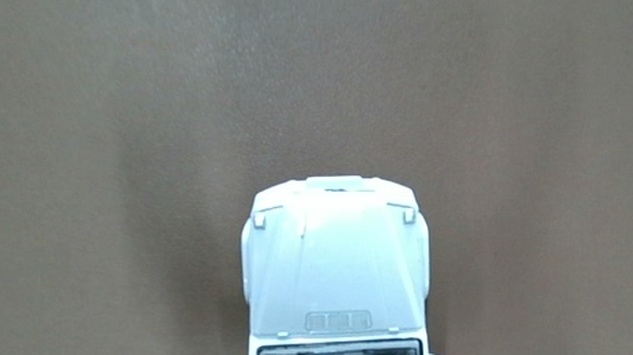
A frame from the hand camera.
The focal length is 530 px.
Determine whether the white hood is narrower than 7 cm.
Yes
